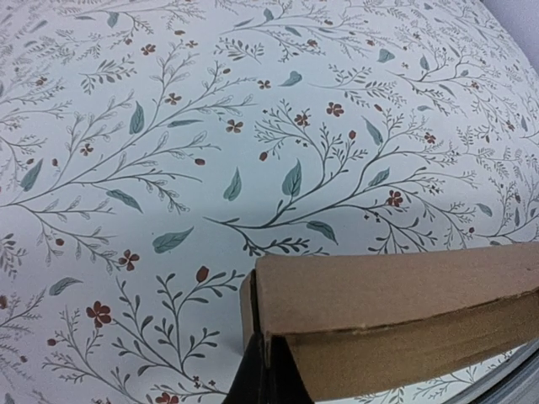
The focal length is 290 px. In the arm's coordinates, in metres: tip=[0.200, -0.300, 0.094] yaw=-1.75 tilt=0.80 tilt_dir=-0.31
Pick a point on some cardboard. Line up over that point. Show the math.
Cardboard: pixel (369, 323)
Spot straight below the gripper: (248, 324)
Error right in the image: about 0.024 m
Error up in the image: about 0.009 m
Image right, in the arm's axes = (cos(yaw), sin(yaw)) = (cos(-1.75), sin(-1.75)) = (-0.178, -0.984)
Image up, in the arm's axes = (-sin(yaw), cos(yaw)) = (0.984, -0.178)
Move = error right * image right + error up * image up = 0.024 * (-0.178, -0.984) + 0.009 * (0.984, -0.178) = (0.005, -0.025) m
Goal = tip + move = (0.200, -0.300) + (0.005, -0.025) = (0.205, -0.325) m
Distance to move = sqrt(0.005^2 + (-0.025)^2) = 0.025 m
Already lined up (within 0.02 m)? 0.025 >= 0.02, so no
